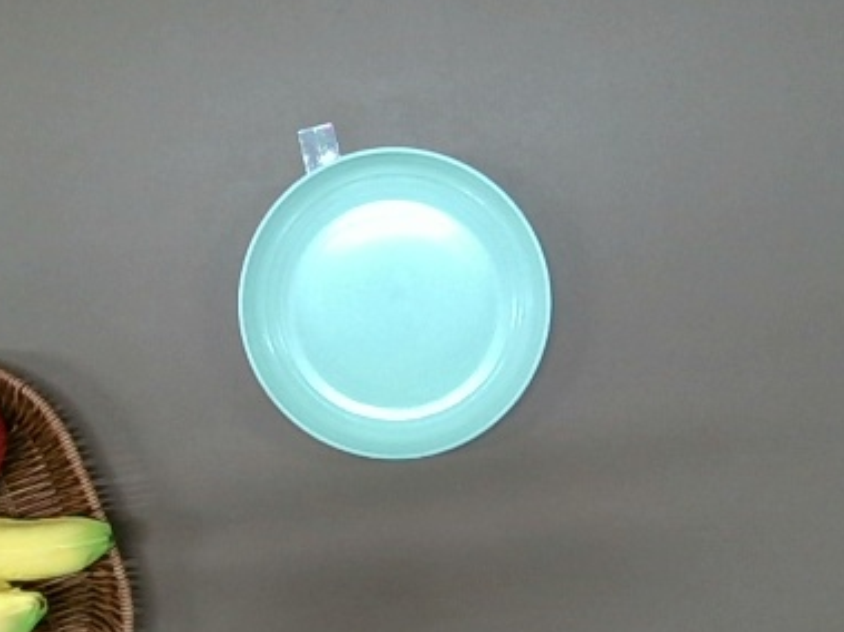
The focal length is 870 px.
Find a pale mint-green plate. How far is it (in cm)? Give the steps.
Location: (395, 285)
Endpoints: (239, 303), (548, 303)
Size in the image = 548 - 239 = 309 px
True size ≈ 19.7 cm
Distance = focal length * true size / size in the image = 870 * 19.7 / 309 = 55.5 cm
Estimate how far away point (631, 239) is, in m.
0.559
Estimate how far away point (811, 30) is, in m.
0.538
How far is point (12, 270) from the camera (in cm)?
58.2
